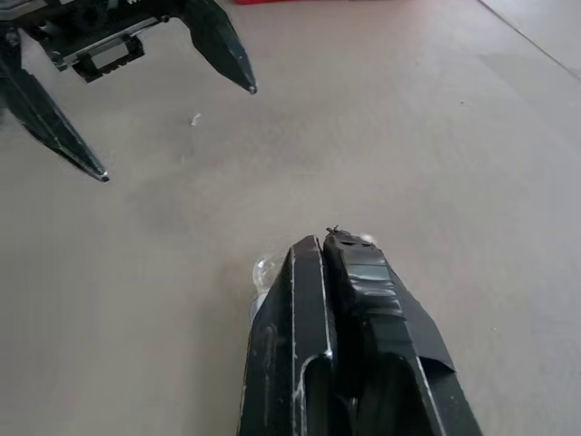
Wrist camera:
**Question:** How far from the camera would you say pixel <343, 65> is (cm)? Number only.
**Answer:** 25.9

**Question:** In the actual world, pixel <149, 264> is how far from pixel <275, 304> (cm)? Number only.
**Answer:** 13.7

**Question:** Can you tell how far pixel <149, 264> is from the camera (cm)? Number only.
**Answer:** 18.5

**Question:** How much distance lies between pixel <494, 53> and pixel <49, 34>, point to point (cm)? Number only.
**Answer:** 27.5

